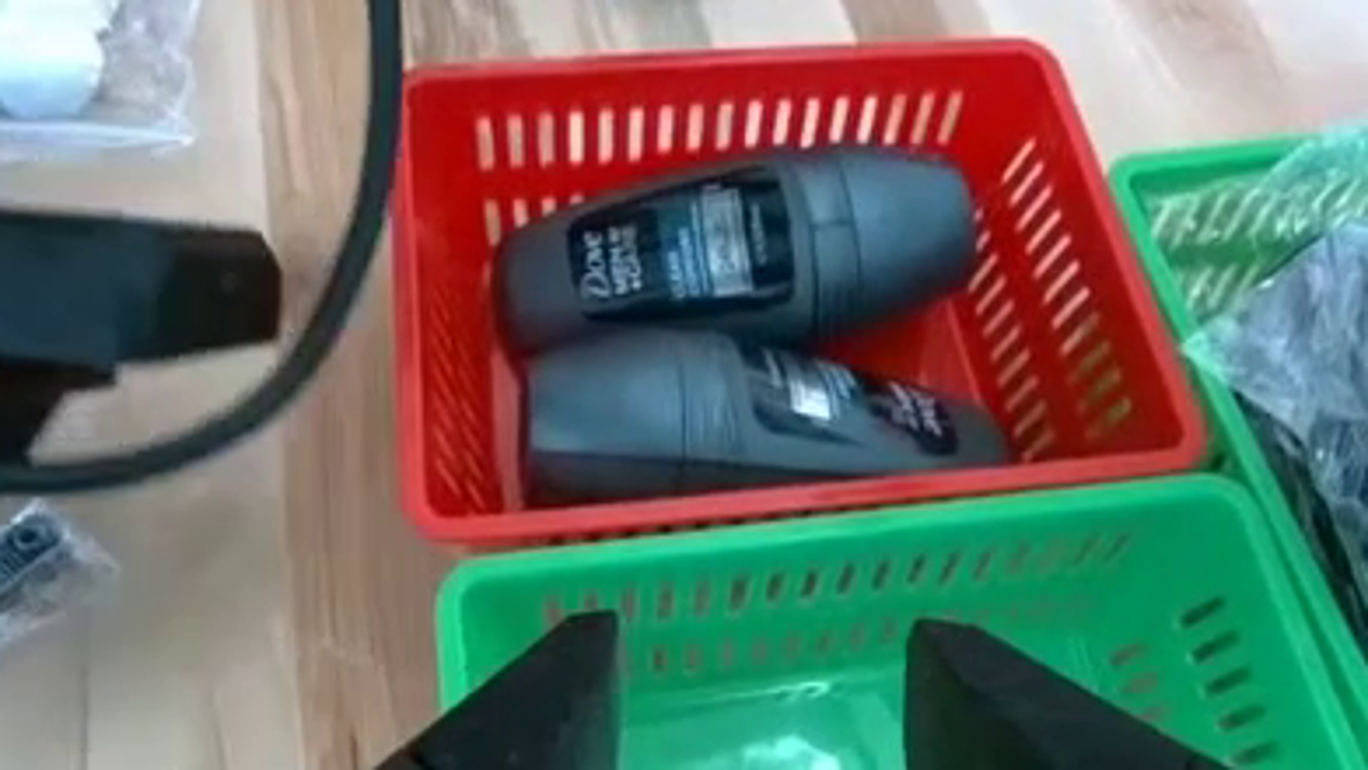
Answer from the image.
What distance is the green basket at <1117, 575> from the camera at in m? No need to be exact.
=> Roughly 0.23 m.
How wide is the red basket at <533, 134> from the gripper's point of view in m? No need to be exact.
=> Roughly 0.15 m.
